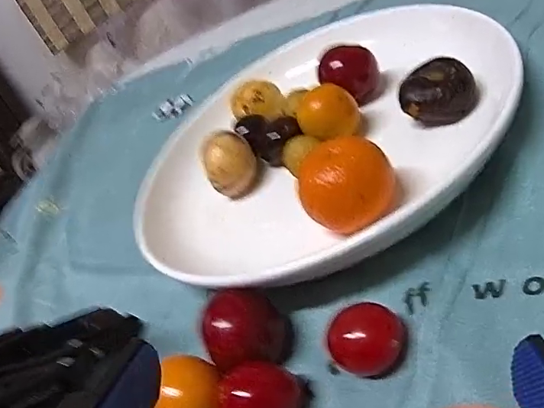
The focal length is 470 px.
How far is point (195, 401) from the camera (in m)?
0.174
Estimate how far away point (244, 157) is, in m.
0.284
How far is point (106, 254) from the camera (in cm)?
34.7
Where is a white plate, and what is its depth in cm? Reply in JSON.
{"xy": [224, 243], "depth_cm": 27.3}
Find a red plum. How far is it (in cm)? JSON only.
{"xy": [244, 328], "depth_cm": 19.0}
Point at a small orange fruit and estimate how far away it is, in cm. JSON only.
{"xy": [187, 397], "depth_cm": 17.4}
